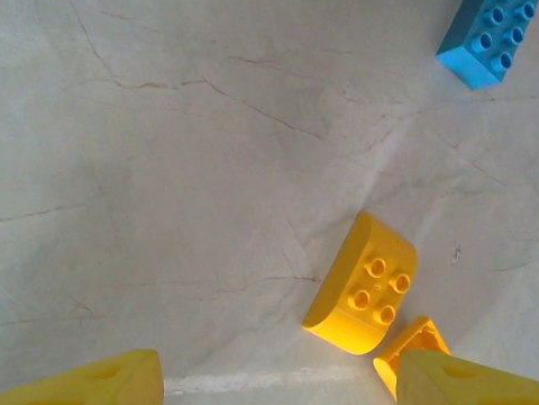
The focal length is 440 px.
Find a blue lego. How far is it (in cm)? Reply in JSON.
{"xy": [486, 34], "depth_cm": 21.6}
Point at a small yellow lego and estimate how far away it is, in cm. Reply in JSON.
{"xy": [354, 309], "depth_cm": 19.7}
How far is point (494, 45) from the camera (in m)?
0.22
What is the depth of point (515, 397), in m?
0.07
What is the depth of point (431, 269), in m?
0.24
